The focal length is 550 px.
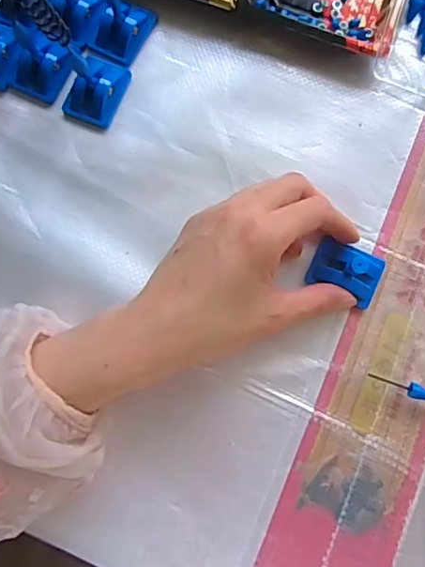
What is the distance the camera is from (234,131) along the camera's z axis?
0.364 meters

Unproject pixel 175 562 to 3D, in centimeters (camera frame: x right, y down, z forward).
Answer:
(-2.0, 16.0, 34.7)

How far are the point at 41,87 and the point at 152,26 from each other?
8.8cm

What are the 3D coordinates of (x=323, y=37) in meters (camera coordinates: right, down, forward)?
(0.079, -0.176, 0.366)

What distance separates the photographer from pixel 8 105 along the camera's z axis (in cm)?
37.3

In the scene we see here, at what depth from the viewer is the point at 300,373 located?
1.150ft

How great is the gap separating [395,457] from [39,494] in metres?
0.203

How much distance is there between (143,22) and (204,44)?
4.5 cm

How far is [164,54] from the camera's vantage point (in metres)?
0.374

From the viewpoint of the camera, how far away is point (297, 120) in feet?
1.189

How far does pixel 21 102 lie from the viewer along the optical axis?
1.224 feet

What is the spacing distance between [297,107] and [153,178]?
111 millimetres

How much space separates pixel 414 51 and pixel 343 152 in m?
0.094

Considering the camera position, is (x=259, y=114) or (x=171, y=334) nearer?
(x=171, y=334)

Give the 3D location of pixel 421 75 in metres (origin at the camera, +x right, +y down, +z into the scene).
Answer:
(0.149, -0.148, 0.363)

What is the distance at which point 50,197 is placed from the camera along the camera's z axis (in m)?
0.366

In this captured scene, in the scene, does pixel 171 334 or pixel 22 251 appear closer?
pixel 171 334

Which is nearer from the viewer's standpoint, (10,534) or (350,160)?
(10,534)

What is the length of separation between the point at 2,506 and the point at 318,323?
0.200 meters

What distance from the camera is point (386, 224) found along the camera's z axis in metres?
0.357

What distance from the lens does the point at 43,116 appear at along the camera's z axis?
37.1 centimetres
